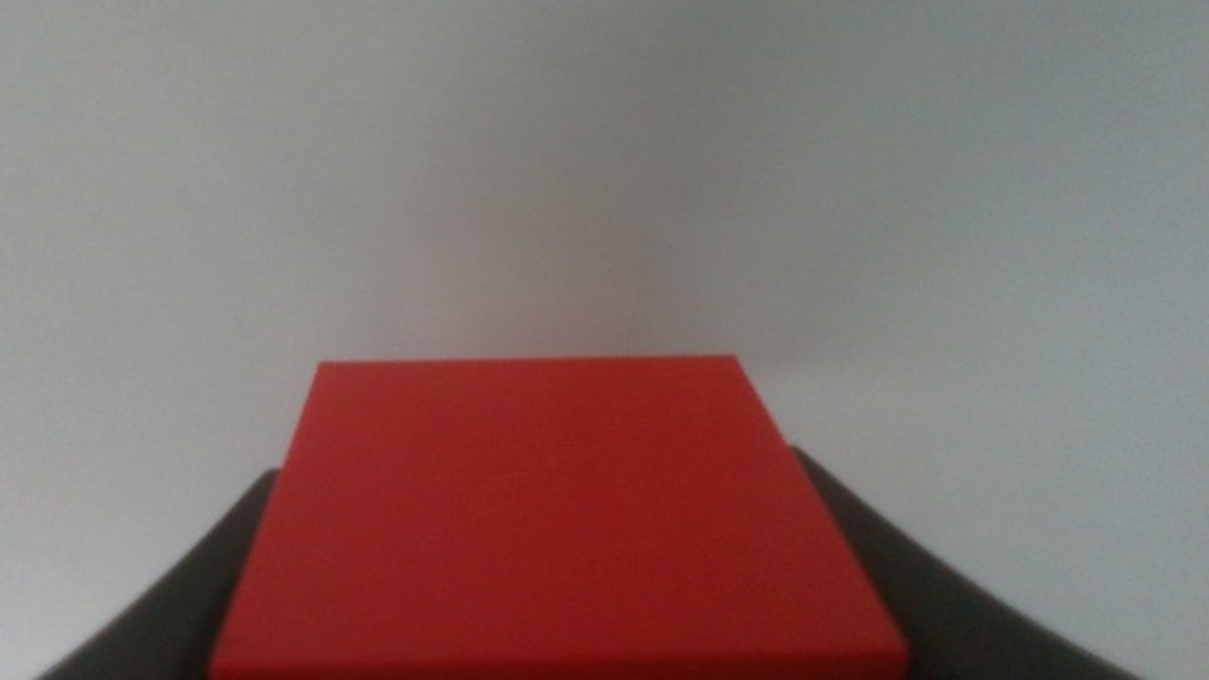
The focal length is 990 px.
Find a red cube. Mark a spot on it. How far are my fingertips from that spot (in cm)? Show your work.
Where the fingertips would meet: pixel (542, 544), depth ≈ 11.9 cm
Red cube: pixel (554, 517), depth ≈ 9.6 cm
Ahead = object depth − fingertip depth = 9.6 − 11.9 = -2.3 cm
Right of the fingertips ≈ 0.0 cm
Down from the fingertips ≈ -0.9 cm
Straight-line distance = √(ahead² + right² + down²) = √((-2.3)² + 0.0² + (-0.9)²) = 2.5 cm
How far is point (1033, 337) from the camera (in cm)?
16.1
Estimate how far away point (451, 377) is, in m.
0.12
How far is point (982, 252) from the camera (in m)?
0.16
